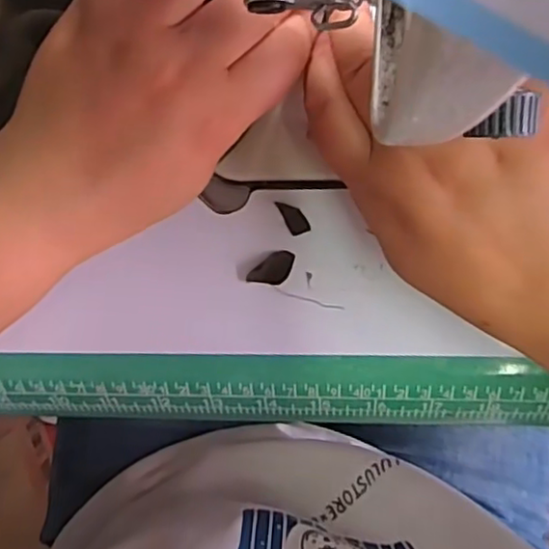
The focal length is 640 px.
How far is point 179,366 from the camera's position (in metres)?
0.297

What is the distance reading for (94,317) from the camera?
284 mm

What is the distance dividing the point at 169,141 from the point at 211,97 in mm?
21

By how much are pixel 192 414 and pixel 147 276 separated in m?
0.075

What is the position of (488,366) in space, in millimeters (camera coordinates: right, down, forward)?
(92, 38, 284)

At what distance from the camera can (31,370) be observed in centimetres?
30.5

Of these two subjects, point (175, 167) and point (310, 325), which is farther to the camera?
point (310, 325)

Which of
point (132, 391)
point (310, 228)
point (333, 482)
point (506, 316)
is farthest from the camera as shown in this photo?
point (333, 482)

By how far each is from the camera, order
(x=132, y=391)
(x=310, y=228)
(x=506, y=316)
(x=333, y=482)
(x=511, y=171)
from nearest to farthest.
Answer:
(x=511, y=171) < (x=506, y=316) < (x=310, y=228) < (x=132, y=391) < (x=333, y=482)

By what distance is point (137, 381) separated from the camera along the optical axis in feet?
0.996

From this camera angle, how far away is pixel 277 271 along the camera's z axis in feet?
0.916

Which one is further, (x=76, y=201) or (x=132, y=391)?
(x=132, y=391)

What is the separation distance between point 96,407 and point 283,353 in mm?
98

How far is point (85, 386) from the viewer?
12.05 inches

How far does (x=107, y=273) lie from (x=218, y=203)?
0.191ft

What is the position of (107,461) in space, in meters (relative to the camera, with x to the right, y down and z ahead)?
(-0.123, 0.134, 0.483)

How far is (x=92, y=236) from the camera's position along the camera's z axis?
9.24 inches

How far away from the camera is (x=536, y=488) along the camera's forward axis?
492 mm

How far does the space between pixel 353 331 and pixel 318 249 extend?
39mm

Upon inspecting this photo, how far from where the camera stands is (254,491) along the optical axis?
0.428 metres

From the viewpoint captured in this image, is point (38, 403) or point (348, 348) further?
point (38, 403)

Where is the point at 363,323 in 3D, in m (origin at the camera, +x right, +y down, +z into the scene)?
(0.038, 0.020, 0.285)

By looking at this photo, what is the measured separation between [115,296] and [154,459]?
0.229 meters
